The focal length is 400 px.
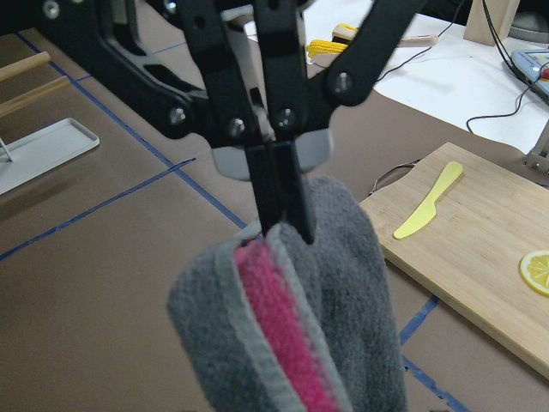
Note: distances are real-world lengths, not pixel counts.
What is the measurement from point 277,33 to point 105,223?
0.47 m

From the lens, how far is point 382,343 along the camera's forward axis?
176 mm

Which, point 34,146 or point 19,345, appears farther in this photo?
point 34,146

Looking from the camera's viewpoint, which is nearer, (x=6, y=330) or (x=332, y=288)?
(x=332, y=288)

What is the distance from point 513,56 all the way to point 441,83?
0.23 meters

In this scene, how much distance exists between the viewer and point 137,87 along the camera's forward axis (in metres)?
0.14

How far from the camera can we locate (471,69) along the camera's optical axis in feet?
3.38

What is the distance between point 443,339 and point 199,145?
1.481 ft

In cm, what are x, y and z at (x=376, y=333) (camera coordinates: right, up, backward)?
(4.4, -5.6, -17.4)

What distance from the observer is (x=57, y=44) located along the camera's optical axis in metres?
0.13

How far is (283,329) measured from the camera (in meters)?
0.13

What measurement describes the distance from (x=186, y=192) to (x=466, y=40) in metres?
1.02

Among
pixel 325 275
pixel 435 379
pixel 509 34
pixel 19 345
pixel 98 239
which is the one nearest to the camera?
pixel 325 275

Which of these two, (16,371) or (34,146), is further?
(34,146)

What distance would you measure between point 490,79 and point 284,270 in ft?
3.49

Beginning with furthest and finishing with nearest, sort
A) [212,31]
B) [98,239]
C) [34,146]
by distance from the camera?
[34,146]
[98,239]
[212,31]

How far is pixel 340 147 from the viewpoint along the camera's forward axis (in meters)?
0.63

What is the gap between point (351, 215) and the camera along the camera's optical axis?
0.18 meters

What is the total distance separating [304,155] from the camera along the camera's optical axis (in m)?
0.14

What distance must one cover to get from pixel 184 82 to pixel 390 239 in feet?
1.24

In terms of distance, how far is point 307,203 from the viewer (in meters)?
0.15

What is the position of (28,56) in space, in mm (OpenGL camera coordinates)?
(-583, 351, -933)

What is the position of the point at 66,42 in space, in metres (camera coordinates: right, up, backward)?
(-0.069, 0.053, -0.130)
